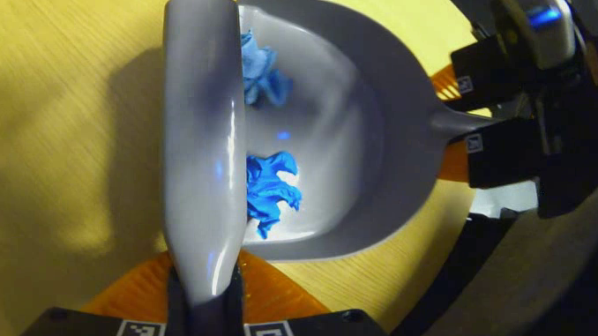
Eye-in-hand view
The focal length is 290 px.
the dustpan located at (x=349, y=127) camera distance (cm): 22
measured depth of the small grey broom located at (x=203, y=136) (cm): 10
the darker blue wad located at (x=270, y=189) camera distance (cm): 18
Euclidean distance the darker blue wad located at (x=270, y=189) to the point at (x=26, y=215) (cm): 17
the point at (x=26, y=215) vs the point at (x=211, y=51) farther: point at (x=26, y=215)
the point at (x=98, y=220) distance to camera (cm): 15
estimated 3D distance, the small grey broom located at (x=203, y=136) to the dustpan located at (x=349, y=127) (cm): 15
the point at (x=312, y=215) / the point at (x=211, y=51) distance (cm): 15
